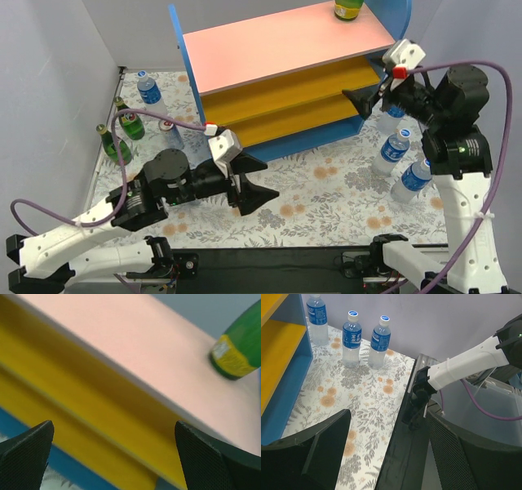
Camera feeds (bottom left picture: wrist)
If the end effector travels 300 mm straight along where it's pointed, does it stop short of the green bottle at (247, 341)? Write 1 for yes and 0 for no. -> 0
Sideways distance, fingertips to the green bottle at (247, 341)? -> Around 165 mm right.
